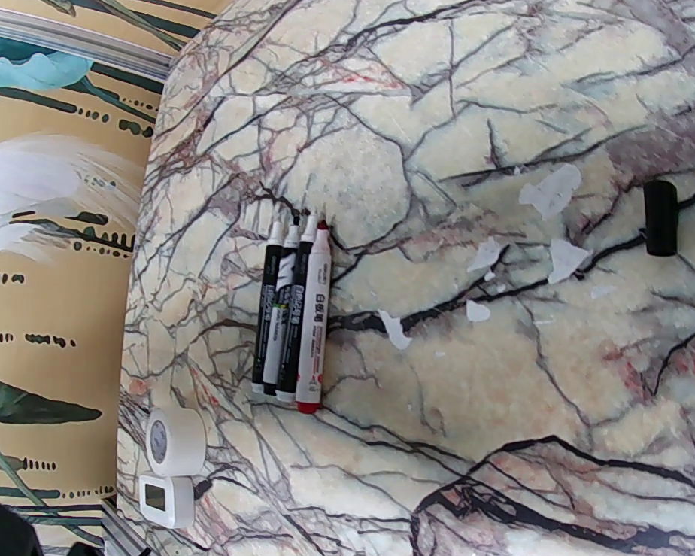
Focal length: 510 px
Say the depth of the veined marble table near (493, 377). [centimeters]
Not visible? Then just say "skip". Answer: Somewhere near 24.4 cm.
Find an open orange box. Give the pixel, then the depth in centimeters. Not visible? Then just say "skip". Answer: skip
